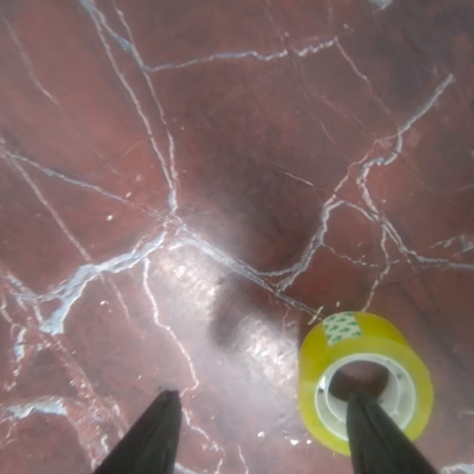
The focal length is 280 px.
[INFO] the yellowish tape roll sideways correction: right by 31mm
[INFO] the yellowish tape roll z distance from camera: 101mm
